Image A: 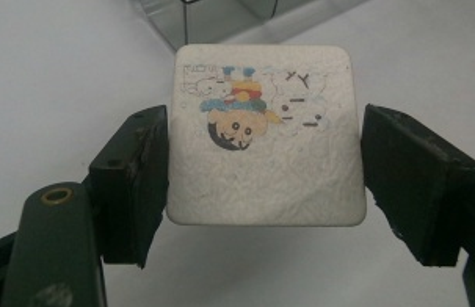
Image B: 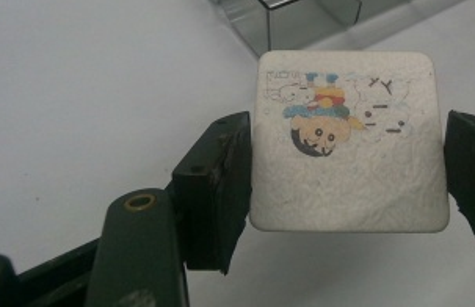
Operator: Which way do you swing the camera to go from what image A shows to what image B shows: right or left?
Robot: Left.
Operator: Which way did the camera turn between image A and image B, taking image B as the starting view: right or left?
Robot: Right.
